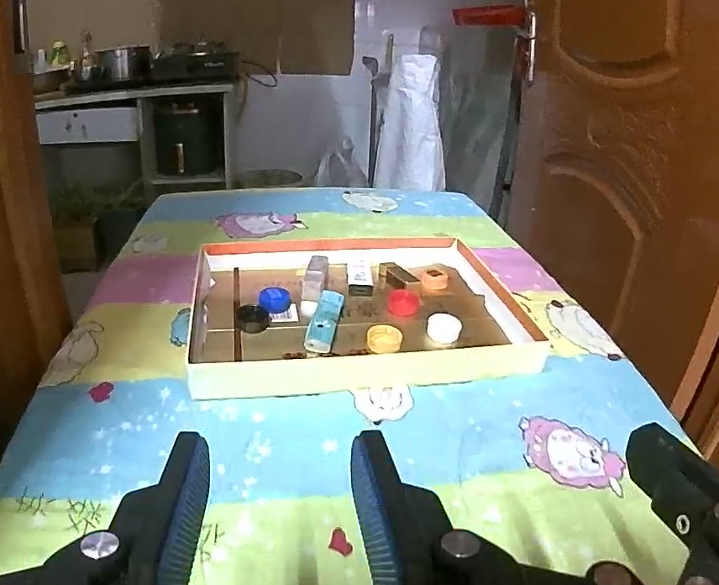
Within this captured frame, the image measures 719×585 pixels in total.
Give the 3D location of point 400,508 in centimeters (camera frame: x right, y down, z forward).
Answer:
(0.9, 4.0, 9.1)

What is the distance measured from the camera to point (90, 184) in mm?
1909

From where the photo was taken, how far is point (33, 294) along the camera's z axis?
37.6cm

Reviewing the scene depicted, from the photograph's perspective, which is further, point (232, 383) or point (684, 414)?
point (684, 414)

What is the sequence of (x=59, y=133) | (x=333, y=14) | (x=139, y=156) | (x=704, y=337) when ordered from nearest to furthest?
(x=704, y=337) → (x=59, y=133) → (x=139, y=156) → (x=333, y=14)

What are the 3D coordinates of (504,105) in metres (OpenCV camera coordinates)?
(0.512, -0.637, 1.649)

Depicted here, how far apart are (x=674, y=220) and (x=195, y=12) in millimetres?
2077

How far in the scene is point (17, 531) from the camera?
23.4 cm

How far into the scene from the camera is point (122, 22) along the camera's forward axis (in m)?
1.92

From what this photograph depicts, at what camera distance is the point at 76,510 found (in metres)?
0.26

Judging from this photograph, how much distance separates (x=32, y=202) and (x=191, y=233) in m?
0.31

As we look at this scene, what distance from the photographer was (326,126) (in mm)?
2290

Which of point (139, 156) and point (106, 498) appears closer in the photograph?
point (106, 498)

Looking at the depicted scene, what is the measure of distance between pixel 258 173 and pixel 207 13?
0.78 meters

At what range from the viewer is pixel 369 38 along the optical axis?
7.081ft

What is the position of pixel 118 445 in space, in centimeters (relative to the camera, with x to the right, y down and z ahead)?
(-16.3, 10.6, 31.6)

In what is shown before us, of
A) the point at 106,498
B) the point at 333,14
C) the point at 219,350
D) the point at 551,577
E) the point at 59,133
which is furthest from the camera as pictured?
the point at 333,14

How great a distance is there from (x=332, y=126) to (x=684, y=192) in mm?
1843

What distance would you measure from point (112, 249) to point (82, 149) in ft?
1.45

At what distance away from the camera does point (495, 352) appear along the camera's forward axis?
0.41m

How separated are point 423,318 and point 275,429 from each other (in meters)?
0.20

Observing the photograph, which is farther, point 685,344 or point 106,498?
point 685,344

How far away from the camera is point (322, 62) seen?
2171 mm
